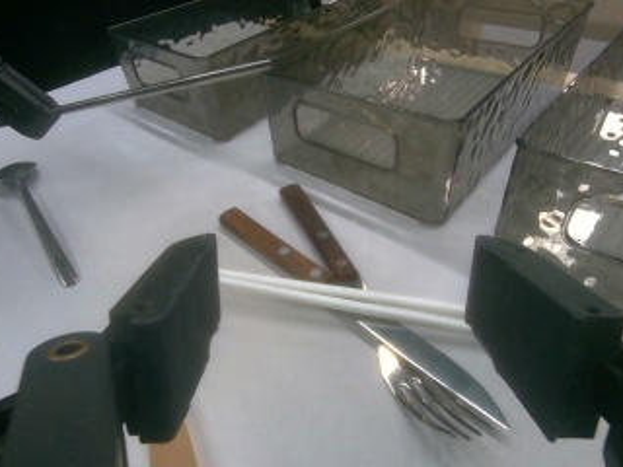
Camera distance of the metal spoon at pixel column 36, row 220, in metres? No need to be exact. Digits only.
0.31

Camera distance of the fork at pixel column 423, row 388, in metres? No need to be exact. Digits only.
0.19

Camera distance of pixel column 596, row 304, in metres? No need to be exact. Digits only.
0.07

